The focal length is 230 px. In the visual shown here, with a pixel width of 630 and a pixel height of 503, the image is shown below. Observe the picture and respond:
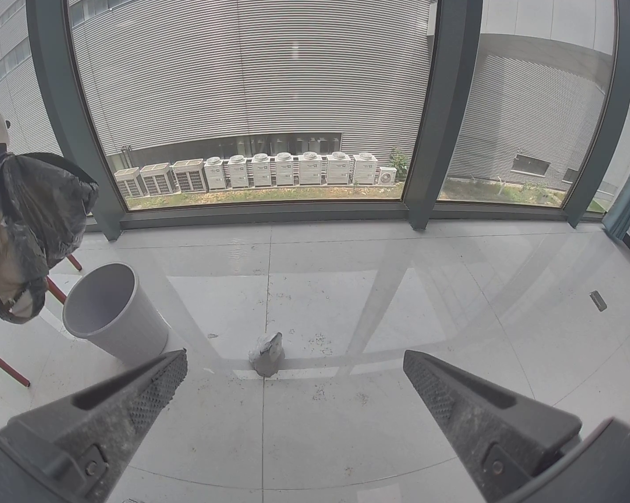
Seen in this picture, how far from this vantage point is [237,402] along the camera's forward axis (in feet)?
1.62

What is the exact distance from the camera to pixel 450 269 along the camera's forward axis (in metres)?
0.85

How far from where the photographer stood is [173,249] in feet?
2.82

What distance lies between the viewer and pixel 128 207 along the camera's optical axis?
3.121 ft

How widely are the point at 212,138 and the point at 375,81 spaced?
26.51 inches

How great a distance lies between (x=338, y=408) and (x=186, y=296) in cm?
58.7

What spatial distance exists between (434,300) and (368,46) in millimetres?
923

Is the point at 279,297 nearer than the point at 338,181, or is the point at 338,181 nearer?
the point at 279,297

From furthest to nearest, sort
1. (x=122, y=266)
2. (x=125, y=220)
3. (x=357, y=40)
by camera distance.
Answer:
(x=125, y=220) → (x=357, y=40) → (x=122, y=266)

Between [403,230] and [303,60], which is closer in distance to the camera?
[303,60]

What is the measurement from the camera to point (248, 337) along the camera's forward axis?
0.63 metres

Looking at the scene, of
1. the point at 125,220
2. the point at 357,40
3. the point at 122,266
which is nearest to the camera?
the point at 122,266

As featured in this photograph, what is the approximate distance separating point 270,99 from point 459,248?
99.9cm

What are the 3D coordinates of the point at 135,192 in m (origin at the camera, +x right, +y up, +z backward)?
(-0.870, 0.288, -0.902)

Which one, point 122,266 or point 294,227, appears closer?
point 122,266

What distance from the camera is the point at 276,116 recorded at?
788 mm

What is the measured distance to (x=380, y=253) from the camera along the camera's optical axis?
899mm

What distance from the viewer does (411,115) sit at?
818 millimetres

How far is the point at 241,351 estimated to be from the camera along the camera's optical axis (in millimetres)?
594

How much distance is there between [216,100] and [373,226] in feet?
2.74

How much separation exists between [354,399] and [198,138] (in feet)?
3.45

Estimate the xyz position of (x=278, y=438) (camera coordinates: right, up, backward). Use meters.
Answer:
(-0.076, -0.437, -0.444)

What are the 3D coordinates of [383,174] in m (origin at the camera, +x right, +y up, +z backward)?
(0.315, 0.347, -0.996)
